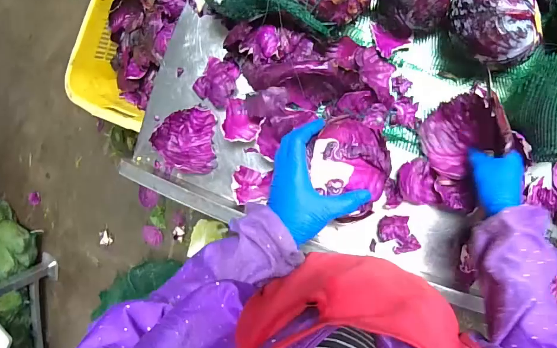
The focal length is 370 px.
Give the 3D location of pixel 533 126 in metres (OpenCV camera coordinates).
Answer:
(0.310, -0.062, 0.367)

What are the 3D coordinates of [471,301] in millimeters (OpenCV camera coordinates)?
(275, 188, 455)

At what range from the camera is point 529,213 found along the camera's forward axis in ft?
1.088

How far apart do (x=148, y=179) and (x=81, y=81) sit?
0.516 metres

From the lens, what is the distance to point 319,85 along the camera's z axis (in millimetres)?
475

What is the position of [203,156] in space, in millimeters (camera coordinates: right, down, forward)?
(-109, -25, 526)

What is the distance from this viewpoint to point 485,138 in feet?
1.338

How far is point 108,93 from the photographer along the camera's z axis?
0.896 metres

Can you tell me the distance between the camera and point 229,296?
300 mm

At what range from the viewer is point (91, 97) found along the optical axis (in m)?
0.852

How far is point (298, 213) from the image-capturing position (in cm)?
39.3

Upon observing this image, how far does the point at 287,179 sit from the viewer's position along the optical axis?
40.6 cm

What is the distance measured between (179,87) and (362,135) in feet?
0.955

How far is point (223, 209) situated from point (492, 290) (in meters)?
0.358

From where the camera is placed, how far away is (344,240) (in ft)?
1.836
